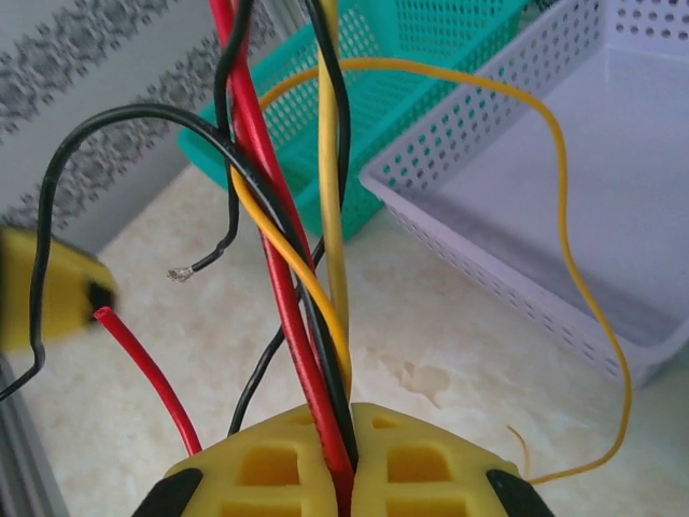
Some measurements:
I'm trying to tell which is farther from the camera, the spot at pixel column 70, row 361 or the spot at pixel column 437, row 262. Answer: the spot at pixel column 70, row 361
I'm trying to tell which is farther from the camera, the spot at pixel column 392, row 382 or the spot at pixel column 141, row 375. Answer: the spot at pixel column 141, row 375
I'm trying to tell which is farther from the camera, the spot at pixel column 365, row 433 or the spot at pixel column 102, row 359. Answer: the spot at pixel column 102, row 359
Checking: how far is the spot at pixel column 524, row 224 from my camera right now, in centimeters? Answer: 36.6 cm
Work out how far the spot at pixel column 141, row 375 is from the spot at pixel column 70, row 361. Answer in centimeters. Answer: 12.8 cm
